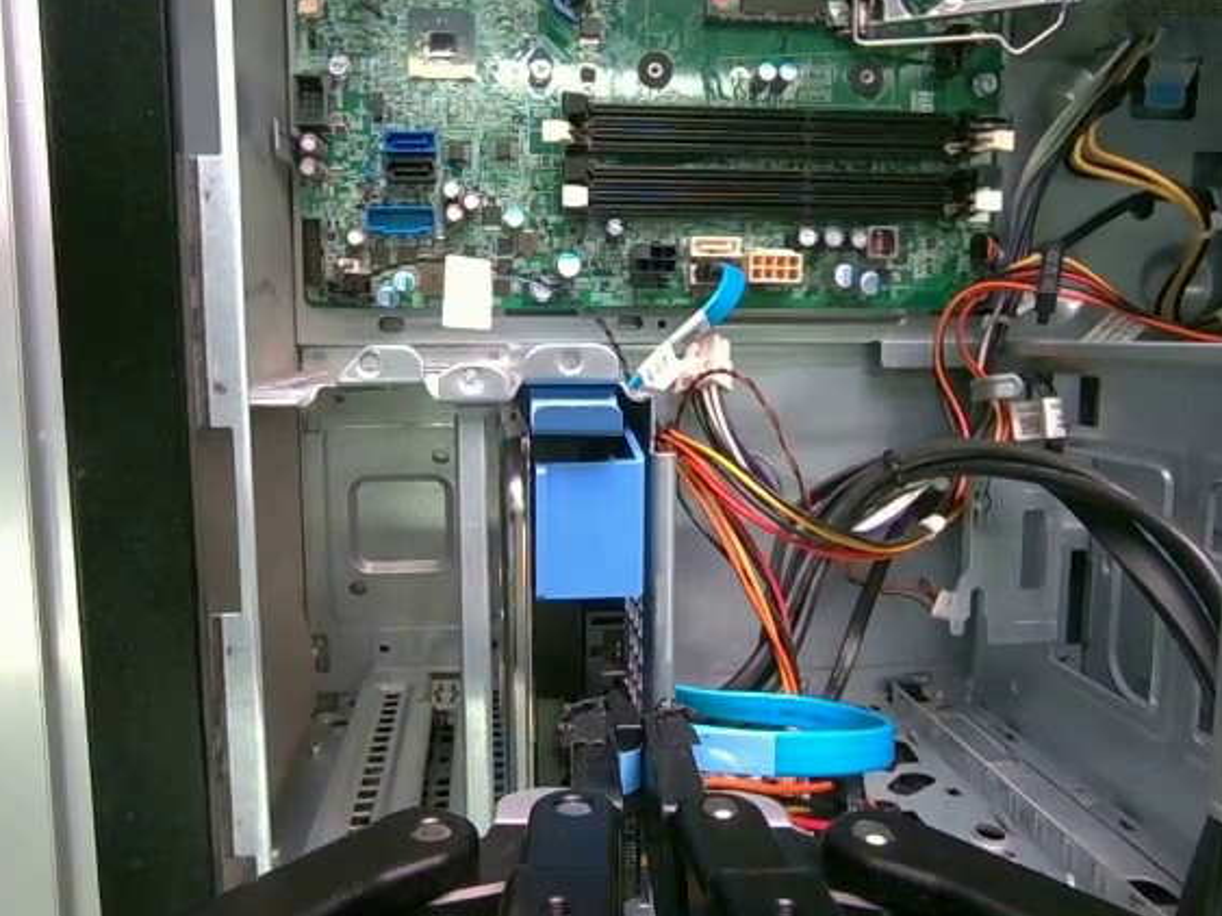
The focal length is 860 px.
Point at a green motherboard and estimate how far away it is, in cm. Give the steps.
Pixel: (611, 96)
Edges: (294, 102), (999, 102)
Apparent size = 999 − 294 = 705 px
True size ≈ 24.8 cm
Depth = focal length × true size / apparent size = 860 × 24.8 / 705 = 30.3 cm
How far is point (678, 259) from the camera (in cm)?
30.0
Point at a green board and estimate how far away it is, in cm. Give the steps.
Pixel: (365, 20)
Edges: (298, 100), (999, 100)
Apparent size = 999 − 298 = 701 px
True size ≈ 24.7 cm
Depth = focal length × true size / apparent size = 860 × 24.7 / 701 = 30.3 cm
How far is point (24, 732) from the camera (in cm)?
31.7
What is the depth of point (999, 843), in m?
0.24
